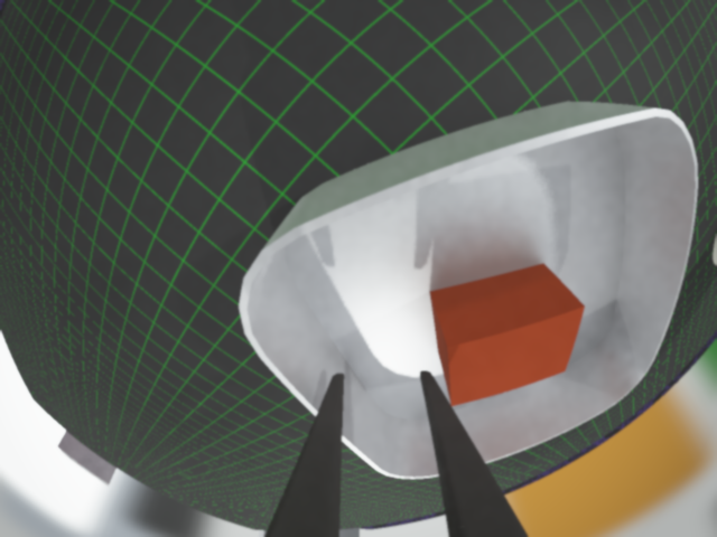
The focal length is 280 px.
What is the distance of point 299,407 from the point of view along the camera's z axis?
0.199 m

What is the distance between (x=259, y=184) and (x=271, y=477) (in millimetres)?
372

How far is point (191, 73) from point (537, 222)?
7.01 inches

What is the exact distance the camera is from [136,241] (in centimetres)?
13.1

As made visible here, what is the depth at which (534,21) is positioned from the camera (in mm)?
74

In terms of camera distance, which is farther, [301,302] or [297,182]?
[301,302]

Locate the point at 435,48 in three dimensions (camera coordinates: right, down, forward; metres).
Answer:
(0.031, -0.089, 0.088)

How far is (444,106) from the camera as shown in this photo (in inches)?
3.93

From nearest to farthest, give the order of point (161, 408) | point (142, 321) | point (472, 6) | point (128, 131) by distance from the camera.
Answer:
point (472, 6) < point (128, 131) < point (142, 321) < point (161, 408)

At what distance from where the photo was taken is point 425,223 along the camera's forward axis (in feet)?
0.402

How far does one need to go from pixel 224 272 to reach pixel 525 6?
20.1cm

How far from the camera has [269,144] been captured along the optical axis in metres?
0.109

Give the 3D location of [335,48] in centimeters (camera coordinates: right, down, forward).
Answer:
(-0.9, -8.8, 8.9)

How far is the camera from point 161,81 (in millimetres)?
90

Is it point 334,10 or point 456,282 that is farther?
point 456,282

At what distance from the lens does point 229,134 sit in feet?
0.348

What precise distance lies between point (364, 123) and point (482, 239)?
0.075 meters
